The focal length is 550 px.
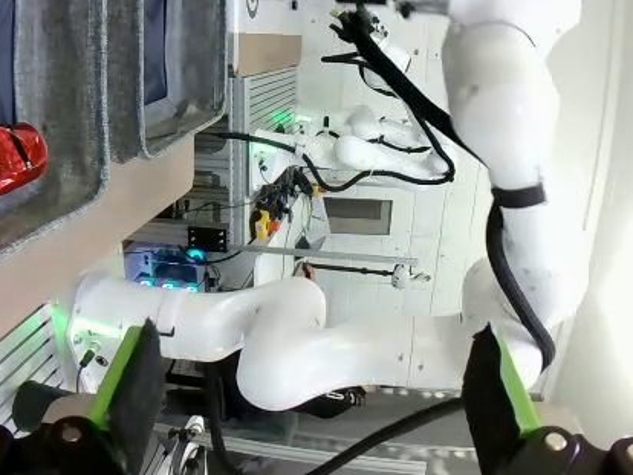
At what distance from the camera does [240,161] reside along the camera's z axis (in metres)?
1.879

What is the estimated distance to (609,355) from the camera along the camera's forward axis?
2.909 metres

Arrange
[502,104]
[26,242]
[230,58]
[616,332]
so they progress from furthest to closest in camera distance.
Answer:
[616,332]
[230,58]
[502,104]
[26,242]

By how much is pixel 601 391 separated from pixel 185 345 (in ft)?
9.623

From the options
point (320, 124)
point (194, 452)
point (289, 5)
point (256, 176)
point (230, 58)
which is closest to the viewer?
point (194, 452)

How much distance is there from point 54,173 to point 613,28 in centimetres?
347.1

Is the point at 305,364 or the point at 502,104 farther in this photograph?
the point at 305,364

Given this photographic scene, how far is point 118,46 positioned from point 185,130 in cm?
19.8

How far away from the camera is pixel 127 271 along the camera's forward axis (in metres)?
2.571

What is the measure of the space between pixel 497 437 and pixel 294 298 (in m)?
0.726

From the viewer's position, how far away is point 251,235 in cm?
202.4

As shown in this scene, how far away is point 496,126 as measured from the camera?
1.419ft

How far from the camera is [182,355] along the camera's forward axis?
0.833m

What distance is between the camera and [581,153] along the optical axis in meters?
3.224

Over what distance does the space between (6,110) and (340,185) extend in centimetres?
162.8

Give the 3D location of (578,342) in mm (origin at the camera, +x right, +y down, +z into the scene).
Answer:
(1739, 715, 3374)

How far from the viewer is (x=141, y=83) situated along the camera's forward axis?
51.8cm

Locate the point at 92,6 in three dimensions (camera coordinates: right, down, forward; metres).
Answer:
(-0.195, -0.201, 0.430)

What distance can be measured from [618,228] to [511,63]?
3025 mm

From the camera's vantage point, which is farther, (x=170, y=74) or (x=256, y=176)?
(x=256, y=176)

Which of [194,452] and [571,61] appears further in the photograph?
[571,61]

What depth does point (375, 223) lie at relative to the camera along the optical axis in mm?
2909

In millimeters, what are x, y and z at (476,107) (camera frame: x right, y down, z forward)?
(131, -104, 433)
